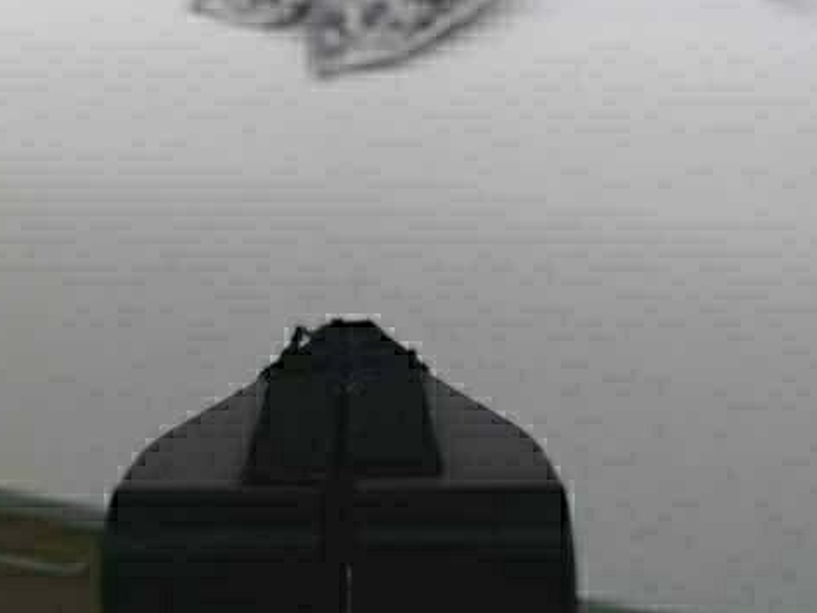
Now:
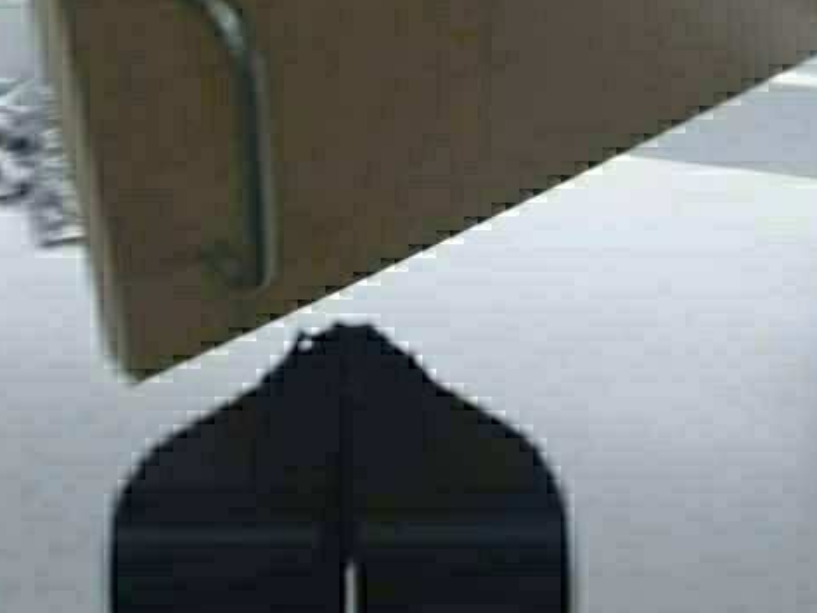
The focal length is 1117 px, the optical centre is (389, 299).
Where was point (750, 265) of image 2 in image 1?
out of view
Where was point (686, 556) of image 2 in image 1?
out of view
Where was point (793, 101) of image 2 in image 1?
out of view
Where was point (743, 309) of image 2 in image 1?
out of view
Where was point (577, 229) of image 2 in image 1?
out of view
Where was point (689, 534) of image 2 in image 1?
out of view
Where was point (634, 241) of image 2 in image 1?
out of view
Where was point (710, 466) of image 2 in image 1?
out of view
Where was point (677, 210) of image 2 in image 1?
out of view
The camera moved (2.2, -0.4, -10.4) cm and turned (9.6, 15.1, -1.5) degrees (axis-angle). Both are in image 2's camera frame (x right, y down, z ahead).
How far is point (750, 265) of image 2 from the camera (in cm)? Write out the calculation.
In image 1: out of view, so can't triangulate
Depth: about 86.0 cm
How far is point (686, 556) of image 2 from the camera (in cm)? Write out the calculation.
In image 1: out of view, so can't triangulate
Depth: about 66.4 cm
